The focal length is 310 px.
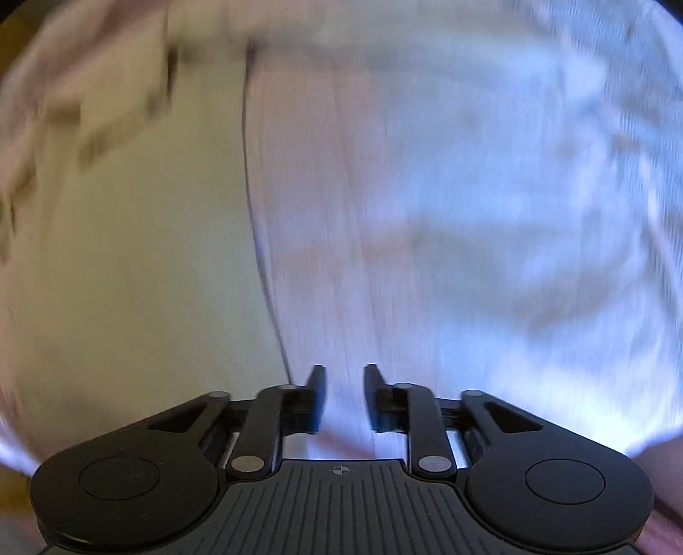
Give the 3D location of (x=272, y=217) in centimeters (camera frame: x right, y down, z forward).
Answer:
(-4.5, -6.0, 22.7)

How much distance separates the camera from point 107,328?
0.243 m

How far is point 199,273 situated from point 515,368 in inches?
9.52

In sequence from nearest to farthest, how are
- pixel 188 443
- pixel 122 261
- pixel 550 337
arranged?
pixel 188 443 < pixel 550 337 < pixel 122 261

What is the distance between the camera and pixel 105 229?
0.830ft

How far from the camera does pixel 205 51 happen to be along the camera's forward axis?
0.260 meters

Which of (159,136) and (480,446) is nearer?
(480,446)

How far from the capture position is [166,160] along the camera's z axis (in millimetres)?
248

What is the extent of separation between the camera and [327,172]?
225 mm

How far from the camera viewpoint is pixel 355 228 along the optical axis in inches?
8.59

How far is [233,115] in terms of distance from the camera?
242mm

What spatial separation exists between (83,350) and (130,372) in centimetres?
7.4

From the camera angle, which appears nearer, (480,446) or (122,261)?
(480,446)

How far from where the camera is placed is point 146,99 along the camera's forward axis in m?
0.264

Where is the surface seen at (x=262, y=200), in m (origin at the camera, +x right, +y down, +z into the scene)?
(-0.054, -0.074, 0.230)

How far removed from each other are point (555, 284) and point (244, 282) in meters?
0.227

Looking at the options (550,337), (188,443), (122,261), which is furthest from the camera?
(122,261)

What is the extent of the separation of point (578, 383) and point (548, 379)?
30 millimetres

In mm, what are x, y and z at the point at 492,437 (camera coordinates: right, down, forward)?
(36, 31, 61)

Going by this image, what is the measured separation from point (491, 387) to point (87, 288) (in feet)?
1.199

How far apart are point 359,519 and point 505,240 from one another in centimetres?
21.1

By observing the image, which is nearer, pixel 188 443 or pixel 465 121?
pixel 188 443

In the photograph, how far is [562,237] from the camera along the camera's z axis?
19.3 centimetres
